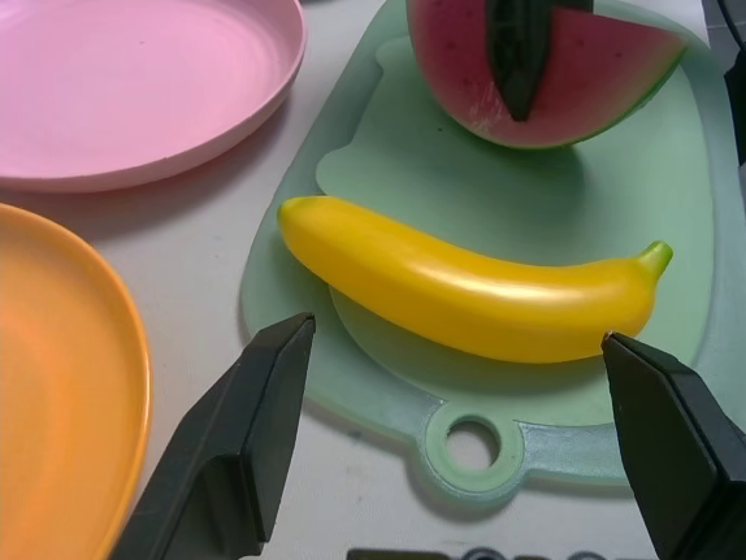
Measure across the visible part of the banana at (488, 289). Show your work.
Actual size ≈ 13.8 cm
Endpoints: (303, 264), (651, 311)
Size in pixels = √((651 - 303)² + (311 - 264)²) = 351 px
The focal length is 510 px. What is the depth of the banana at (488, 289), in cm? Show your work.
Distance from the camera = focal length · actual size / size in pixels = 510 · 13.8 / 351 = 20.1 cm
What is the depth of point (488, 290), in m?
0.19
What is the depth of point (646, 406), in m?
0.10
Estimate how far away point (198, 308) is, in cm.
21.2
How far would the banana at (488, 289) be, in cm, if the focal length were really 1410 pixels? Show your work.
Distance from the camera = focal length · actual size / size in pixels = 1410 · 13.8 / 351 = 55.4 cm
